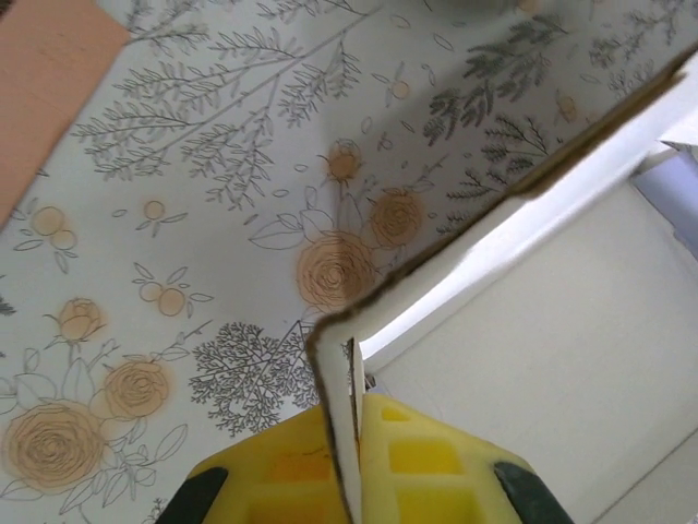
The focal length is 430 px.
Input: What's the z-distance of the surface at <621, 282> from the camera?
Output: about 254mm
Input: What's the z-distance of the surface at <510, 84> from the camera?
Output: about 229mm
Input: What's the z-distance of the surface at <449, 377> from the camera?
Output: about 231mm
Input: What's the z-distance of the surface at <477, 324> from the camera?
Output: about 232mm
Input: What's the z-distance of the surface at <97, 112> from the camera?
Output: about 183mm
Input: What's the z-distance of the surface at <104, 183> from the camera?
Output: about 185mm
